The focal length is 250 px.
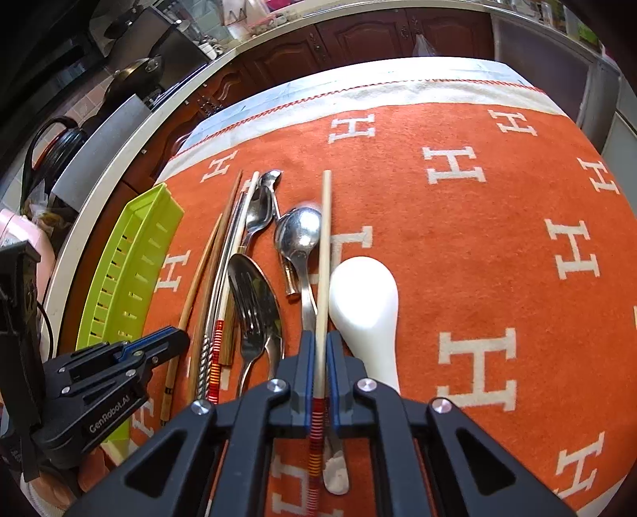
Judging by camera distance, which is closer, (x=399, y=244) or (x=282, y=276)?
(x=399, y=244)

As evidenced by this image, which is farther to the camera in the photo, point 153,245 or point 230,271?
point 153,245

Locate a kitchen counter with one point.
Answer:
(114, 170)

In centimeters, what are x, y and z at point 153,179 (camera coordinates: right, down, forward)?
(-39.3, -22.6, 44.9)

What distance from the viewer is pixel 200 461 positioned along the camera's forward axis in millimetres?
47

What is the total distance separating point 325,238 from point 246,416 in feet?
0.365

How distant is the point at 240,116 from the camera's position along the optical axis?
0.347 meters

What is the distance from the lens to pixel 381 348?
10.8cm

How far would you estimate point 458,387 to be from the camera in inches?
3.91

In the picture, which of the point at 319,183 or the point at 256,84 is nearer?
the point at 319,183

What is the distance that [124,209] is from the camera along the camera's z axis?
0.259 meters

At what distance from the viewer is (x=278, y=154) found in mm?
233

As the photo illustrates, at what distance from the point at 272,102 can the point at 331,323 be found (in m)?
0.377

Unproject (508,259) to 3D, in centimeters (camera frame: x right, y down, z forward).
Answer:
(11.4, -0.9, 11.4)

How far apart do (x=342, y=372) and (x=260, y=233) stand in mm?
137

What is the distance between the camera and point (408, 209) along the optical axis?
0.153 metres

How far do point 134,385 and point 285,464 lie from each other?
0.097 m

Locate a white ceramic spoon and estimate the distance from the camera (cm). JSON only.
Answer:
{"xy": [366, 302], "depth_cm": 12.0}

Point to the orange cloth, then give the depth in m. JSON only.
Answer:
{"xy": [477, 222], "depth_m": 0.130}

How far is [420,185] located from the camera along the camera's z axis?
157mm
